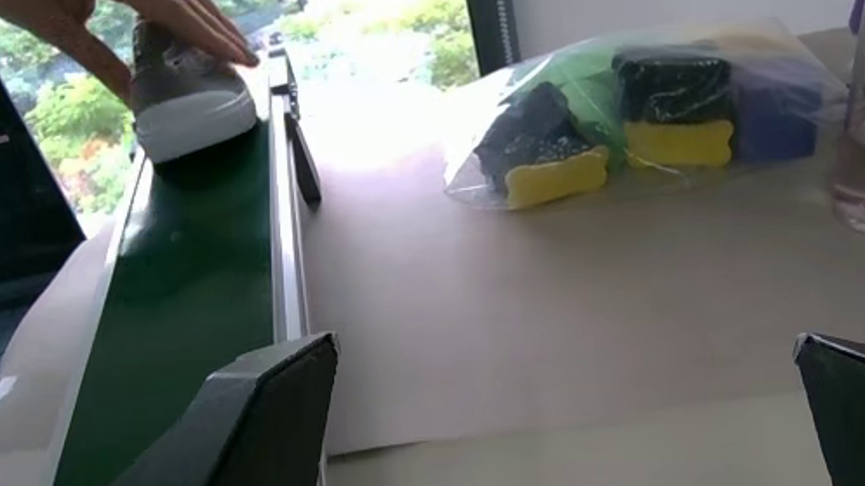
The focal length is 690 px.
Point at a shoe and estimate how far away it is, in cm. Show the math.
Location: (190, 103)
Opposite edges: (130, 99), (225, 64)
Span in the image = sqrt((225 - 130)**2 + (99 - 64)**2) = 101 px
Actual span ~ 5.3 cm
Distance = focal length * actual span / span in the image = 690 * 5.3 / 101 = 36.2 cm
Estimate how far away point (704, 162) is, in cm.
43.0
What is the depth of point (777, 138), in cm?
40.8
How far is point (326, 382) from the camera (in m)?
0.099
